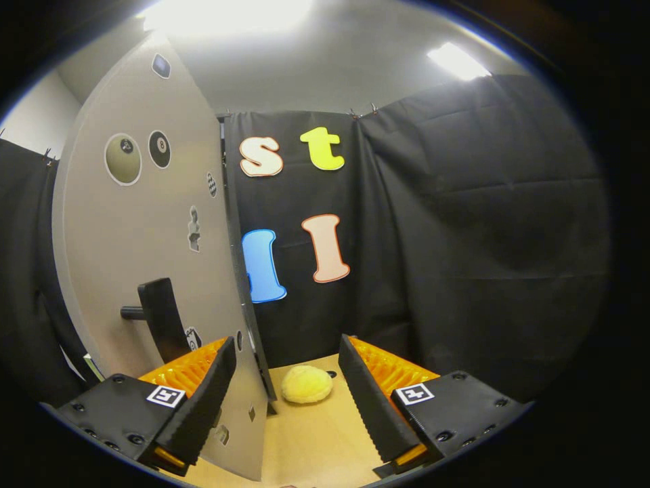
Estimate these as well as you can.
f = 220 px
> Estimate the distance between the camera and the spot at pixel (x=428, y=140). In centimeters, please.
80.3 cm.
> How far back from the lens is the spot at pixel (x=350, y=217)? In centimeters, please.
98.6 cm.
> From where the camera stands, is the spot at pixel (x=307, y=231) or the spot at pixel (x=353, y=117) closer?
The spot at pixel (x=307, y=231).
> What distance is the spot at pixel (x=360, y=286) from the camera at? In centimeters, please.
98.0 cm.
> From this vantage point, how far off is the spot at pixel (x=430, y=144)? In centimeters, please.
80.1 cm.
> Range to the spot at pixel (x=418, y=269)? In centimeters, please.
90.6 cm.
